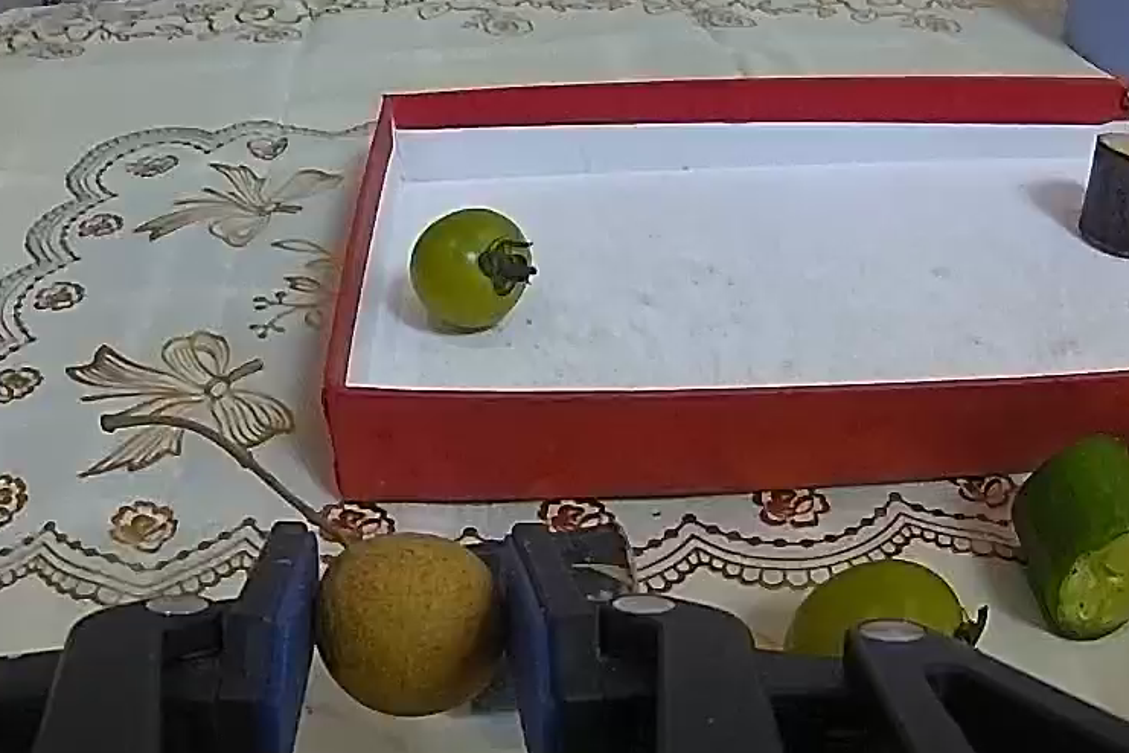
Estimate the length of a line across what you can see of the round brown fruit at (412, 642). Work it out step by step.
True size ~ 2.2 cm
Endpoints: (412, 532), (412, 718)
Size in the image = 718 - 532 = 186 px
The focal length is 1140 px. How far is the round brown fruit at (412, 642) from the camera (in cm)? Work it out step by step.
Distance = focal length * true size / size in the image = 1140 * 2.2 / 186 = 13.5 cm
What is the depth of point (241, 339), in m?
0.341
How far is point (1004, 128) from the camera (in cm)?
40.1
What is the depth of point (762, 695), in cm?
8.3
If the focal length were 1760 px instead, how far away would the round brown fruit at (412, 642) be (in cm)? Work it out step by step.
Distance = focal length * true size / size in the image = 1760 * 2.2 / 186 = 20.8 cm
